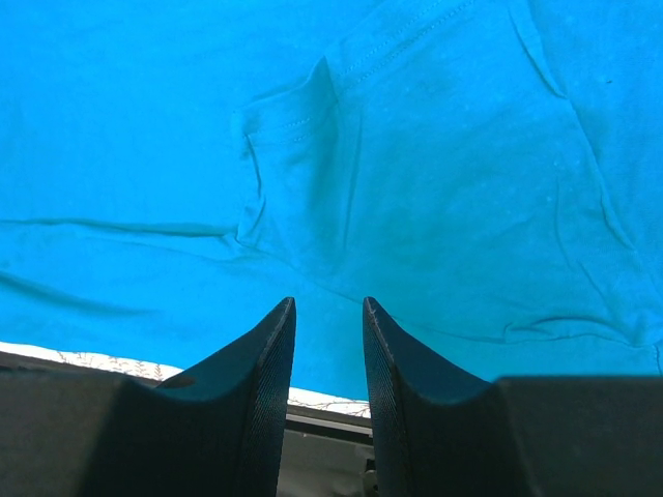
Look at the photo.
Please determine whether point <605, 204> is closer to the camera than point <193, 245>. Yep.
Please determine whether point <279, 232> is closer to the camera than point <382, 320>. Nope.
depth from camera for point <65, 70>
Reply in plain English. Point <65, 70> sits about 0.245 m away.
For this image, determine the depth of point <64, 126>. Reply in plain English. 0.260 m from the camera.
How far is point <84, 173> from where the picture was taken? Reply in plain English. The depth is 0.267 m.
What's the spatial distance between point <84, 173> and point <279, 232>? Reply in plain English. 0.144 m
